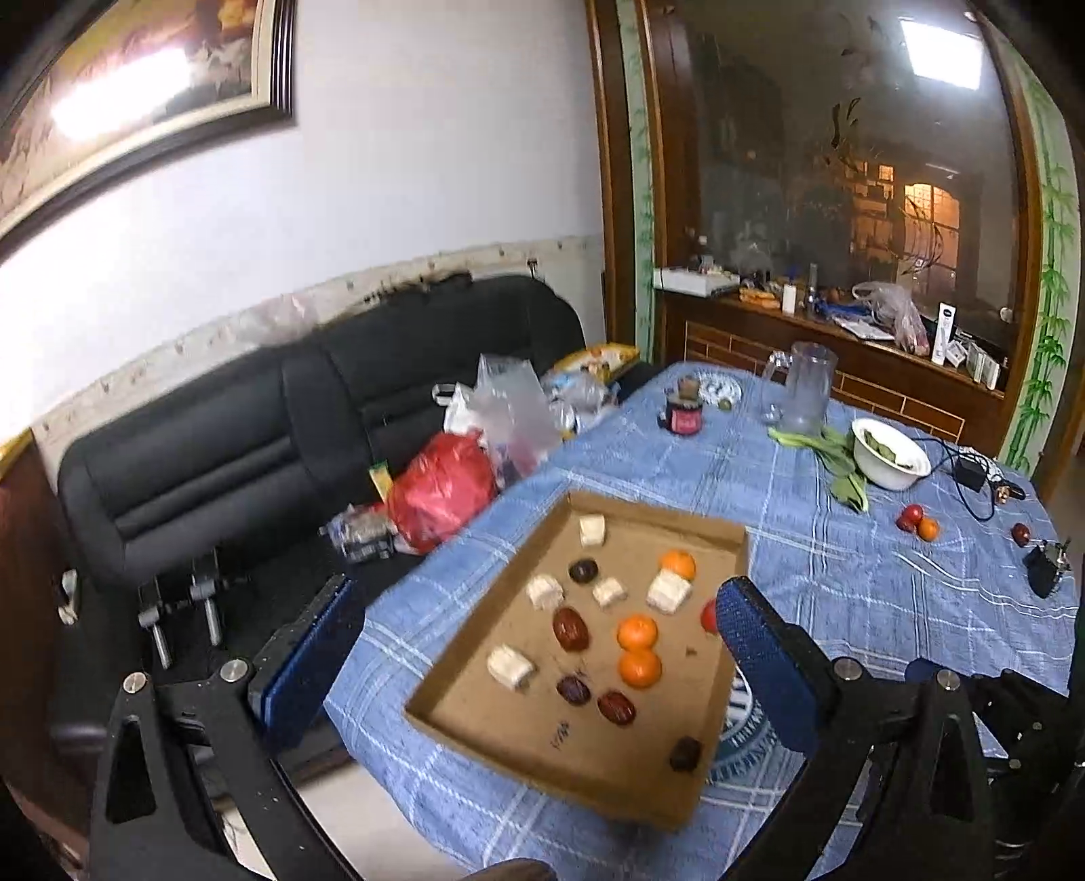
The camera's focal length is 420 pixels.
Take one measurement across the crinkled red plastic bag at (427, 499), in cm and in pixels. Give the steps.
Real size ≈ 25.5 cm
Edge pixels: (396, 526), (483, 451)
Size in pixels = √((483 − 396)² + (526 − 451)²) = 115 px
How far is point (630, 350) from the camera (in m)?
1.453
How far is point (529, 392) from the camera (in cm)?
97.1
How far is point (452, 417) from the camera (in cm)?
109.9
